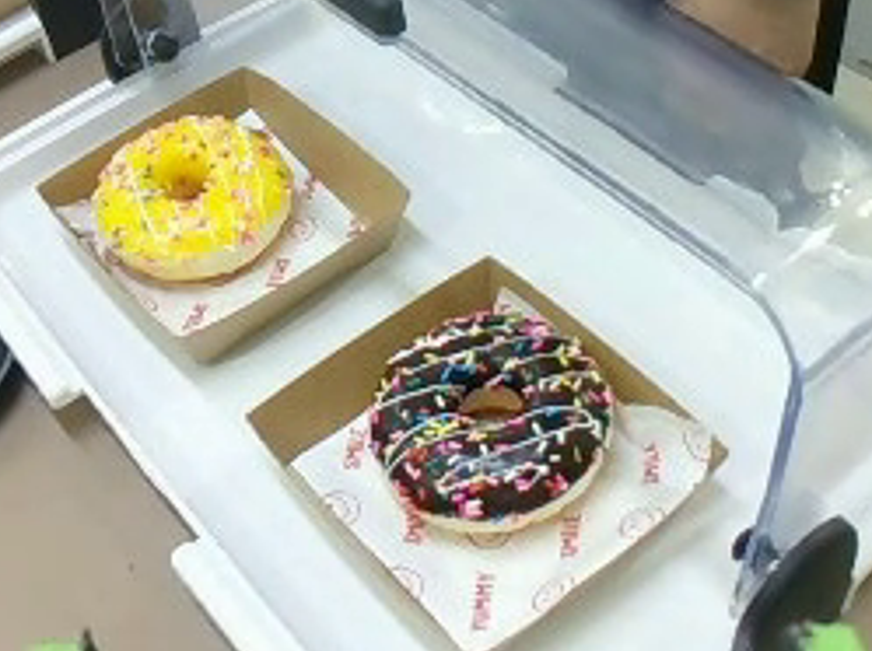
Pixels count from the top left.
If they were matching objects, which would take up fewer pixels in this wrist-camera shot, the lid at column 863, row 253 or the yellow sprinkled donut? The yellow sprinkled donut
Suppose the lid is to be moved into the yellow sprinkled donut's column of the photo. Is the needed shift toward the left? Yes
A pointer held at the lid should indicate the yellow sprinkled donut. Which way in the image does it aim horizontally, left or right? Left
